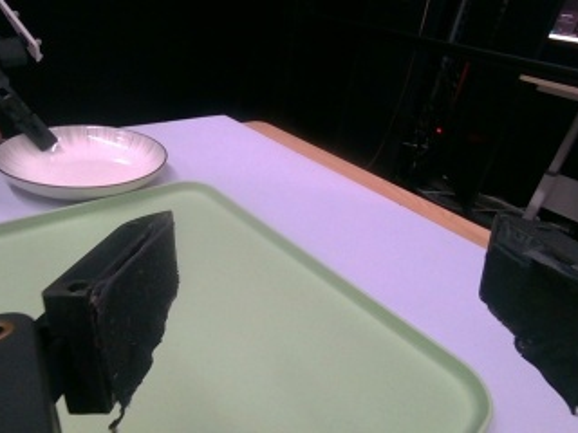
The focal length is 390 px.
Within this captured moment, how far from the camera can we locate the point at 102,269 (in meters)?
0.068

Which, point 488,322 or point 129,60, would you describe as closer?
point 488,322

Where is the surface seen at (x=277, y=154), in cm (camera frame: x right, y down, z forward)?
(-1.8, -9.9, 62.4)

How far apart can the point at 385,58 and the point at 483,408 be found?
1.543 metres

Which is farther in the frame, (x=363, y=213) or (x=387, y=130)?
(x=387, y=130)

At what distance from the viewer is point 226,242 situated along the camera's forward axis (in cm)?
39.4

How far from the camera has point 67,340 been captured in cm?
6.4

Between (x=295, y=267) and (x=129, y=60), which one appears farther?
(x=129, y=60)

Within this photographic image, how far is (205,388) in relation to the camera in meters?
0.254

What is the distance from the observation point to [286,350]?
0.950 feet

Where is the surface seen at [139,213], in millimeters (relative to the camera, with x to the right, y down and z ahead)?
(-158, -3, 416)

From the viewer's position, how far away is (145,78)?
0.989 meters

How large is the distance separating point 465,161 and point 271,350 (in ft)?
6.885

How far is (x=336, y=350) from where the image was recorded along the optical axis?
0.296 m

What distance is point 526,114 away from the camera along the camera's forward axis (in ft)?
6.264

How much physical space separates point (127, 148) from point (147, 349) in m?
0.498

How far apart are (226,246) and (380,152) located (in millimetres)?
1485

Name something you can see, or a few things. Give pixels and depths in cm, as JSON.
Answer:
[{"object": "tray", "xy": [270, 307], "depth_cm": 32.6}, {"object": "plate", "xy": [85, 163], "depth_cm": 50.0}]
